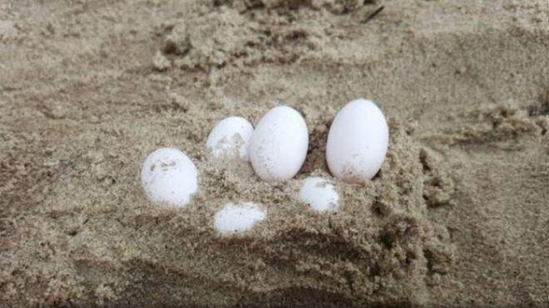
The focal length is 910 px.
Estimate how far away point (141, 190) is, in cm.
61.4
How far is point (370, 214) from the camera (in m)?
0.583
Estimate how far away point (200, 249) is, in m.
0.588
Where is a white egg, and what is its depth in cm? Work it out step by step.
Pixel: (357, 141)
Opposite edges: (348, 182), (366, 100)
Apparent span = sqrt((366 - 348)^2 + (182 - 100)^2) = 84 px
True span ≈ 5.5 cm
Depth = focal length * true span / apparent span = 910 * 5.5 / 84 = 59.6 cm
